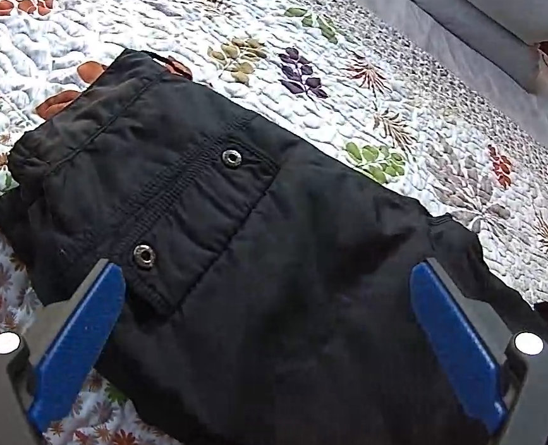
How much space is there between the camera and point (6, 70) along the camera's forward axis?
221mm

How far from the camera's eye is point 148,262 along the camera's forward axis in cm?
17.7

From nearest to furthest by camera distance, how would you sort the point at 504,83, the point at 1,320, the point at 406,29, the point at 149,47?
the point at 1,320 → the point at 149,47 → the point at 406,29 → the point at 504,83

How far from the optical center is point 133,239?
0.179m

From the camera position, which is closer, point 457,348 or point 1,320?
point 457,348

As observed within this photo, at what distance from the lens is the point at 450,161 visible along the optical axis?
0.490 m

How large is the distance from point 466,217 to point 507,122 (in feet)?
1.327

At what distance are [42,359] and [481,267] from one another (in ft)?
1.095

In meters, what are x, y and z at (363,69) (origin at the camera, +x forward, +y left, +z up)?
(0.504, -0.127, 0.211)

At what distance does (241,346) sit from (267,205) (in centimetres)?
8.1

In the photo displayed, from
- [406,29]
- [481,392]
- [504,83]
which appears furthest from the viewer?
[504,83]

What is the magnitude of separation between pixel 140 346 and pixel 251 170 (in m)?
0.118

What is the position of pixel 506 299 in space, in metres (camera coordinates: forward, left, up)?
(0.313, -0.216, -0.080)

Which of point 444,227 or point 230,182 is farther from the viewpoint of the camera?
point 444,227

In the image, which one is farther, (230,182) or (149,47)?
(149,47)

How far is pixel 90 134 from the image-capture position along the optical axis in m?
0.189

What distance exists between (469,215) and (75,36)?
463mm

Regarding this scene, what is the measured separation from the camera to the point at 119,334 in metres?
0.161

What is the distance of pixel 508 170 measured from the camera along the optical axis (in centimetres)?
55.7

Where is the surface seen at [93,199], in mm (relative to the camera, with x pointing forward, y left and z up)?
(175, 88, 9)

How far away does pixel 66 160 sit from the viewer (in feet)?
0.572

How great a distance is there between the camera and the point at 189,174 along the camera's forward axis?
20.9cm

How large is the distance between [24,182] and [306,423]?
185 mm
